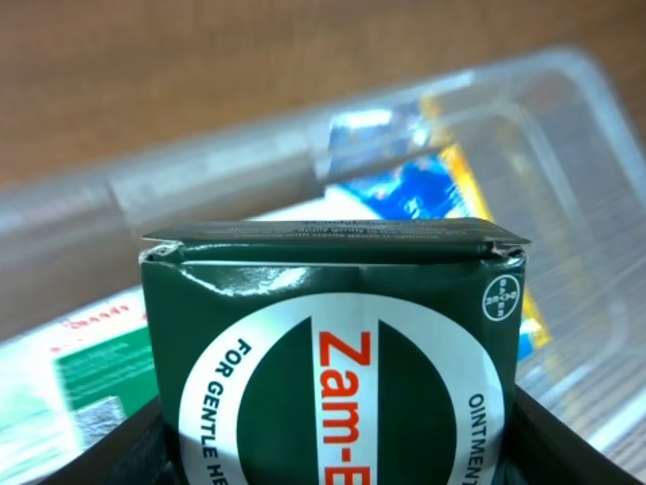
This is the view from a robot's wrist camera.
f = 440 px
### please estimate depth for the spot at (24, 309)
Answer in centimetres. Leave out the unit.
18.6

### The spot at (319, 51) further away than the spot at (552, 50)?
Nope

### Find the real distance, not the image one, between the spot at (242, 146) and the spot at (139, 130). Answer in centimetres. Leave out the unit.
4.9

